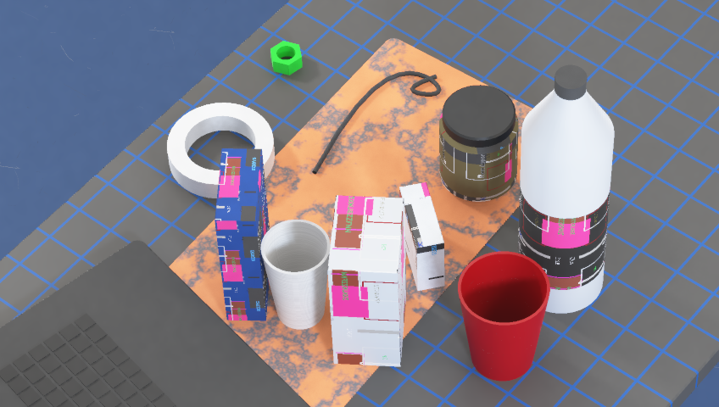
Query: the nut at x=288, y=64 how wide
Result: About 0.1 feet
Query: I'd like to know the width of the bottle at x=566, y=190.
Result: About 0.3 feet
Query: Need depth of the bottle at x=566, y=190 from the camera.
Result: About 7.7 feet
